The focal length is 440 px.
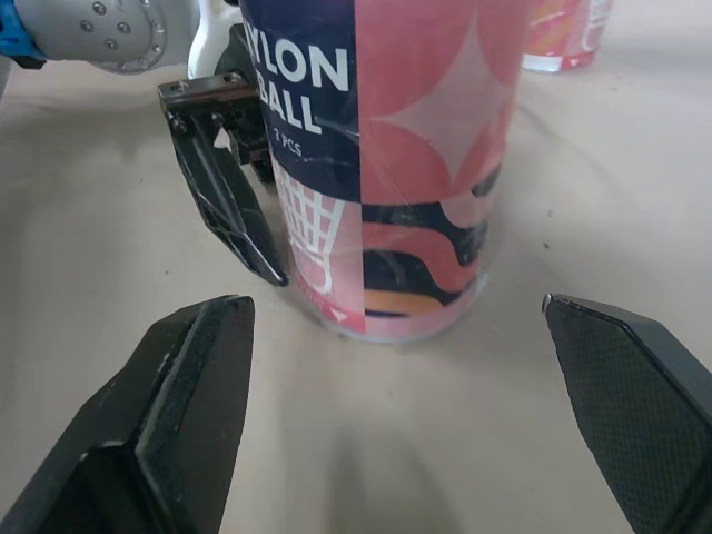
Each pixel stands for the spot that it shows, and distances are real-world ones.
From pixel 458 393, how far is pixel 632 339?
2.47 inches

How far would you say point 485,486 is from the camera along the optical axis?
108 millimetres

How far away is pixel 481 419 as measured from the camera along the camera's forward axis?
12.0 centimetres

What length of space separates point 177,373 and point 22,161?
0.235 m

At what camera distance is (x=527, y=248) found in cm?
16.8

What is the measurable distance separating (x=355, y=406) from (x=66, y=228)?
0.154 metres

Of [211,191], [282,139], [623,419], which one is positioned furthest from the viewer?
[211,191]

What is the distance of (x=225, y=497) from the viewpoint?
0.076 m

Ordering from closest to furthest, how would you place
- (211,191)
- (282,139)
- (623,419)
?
1. (623,419)
2. (282,139)
3. (211,191)

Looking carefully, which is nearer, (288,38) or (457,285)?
(288,38)

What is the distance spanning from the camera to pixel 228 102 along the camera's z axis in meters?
0.161

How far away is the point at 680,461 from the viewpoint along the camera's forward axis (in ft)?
0.200

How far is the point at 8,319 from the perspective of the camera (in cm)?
15.5

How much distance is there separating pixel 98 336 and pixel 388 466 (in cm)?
10.7

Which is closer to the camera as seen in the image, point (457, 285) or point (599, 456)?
point (599, 456)

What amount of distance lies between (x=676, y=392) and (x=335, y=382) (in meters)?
0.089

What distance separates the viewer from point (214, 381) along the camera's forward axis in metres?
0.072

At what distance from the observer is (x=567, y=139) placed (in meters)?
0.223

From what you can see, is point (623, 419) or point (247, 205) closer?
point (623, 419)

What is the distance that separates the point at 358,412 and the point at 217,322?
0.062 meters

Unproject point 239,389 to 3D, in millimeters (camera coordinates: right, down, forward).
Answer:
(-24, 24, 87)

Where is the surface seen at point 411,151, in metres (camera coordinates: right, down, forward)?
(0.012, -0.026, 0.096)

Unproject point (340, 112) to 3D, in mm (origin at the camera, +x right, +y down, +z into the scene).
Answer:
(-4, -33, 92)
